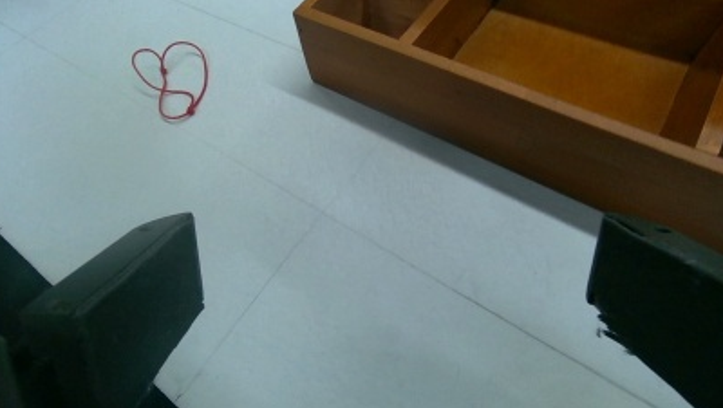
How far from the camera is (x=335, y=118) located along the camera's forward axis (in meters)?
0.236

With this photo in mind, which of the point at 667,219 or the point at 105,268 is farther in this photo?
the point at 667,219

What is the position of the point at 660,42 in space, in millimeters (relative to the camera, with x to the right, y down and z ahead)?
(174, -94, 228)

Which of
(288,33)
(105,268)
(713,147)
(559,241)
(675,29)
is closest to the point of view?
(105,268)

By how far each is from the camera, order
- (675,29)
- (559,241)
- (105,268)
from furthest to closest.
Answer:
(675,29), (559,241), (105,268)

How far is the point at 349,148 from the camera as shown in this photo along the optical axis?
22.4 cm

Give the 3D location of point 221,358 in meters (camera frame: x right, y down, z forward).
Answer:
(-0.063, 0.069, 0.175)

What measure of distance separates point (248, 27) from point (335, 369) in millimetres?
243

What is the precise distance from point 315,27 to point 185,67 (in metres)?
0.118

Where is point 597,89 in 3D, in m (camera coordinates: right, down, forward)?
(0.136, -0.066, 0.226)

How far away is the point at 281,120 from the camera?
23.9 cm

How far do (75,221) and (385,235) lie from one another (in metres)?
0.176

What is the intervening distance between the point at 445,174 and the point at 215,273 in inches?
5.06

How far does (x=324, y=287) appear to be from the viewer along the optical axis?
0.611 ft

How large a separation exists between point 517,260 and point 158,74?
0.851 ft

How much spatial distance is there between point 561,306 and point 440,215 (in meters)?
0.067

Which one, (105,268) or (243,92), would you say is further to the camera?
(243,92)

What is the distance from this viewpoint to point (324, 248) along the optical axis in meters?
0.196

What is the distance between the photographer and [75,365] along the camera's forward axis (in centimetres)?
5.4

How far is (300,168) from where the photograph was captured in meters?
0.220

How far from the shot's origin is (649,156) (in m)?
0.152

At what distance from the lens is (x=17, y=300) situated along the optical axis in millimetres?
200

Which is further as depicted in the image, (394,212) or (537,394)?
(394,212)
